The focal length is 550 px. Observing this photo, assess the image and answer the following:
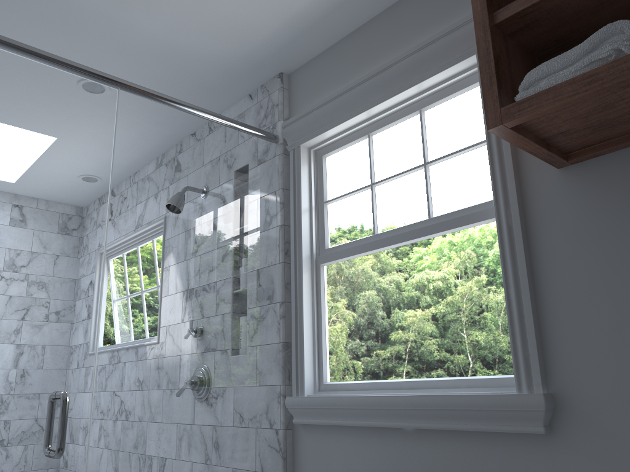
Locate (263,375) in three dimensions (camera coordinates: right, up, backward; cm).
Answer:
(-47, -128, -502)

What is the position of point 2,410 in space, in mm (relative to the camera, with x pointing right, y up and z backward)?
(-2868, -1604, -5001)

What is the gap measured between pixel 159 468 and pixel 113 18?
371cm

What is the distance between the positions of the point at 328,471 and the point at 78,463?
156 inches

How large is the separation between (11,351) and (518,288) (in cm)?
532

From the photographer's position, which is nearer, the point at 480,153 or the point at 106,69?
the point at 106,69

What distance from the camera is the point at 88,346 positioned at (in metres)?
5.58

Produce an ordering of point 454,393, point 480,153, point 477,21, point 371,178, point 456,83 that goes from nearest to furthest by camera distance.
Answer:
point 477,21, point 454,393, point 456,83, point 371,178, point 480,153

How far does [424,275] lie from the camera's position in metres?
14.3

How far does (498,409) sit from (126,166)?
19.3 feet

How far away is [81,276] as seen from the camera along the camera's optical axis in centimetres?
619

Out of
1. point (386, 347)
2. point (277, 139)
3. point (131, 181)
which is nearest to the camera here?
point (277, 139)

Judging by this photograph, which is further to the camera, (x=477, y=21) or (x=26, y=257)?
(x=26, y=257)

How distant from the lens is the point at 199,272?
5.66 meters

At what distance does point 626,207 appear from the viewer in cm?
132

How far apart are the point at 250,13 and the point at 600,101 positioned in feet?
4.55

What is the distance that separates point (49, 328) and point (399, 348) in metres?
9.65

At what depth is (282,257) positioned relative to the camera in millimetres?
2244

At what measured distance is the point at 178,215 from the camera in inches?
240

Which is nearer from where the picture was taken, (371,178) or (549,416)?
(549,416)

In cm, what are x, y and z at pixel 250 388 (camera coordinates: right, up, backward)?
(-58, -138, -491)

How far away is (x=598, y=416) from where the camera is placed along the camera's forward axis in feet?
4.24

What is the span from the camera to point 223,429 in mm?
4651
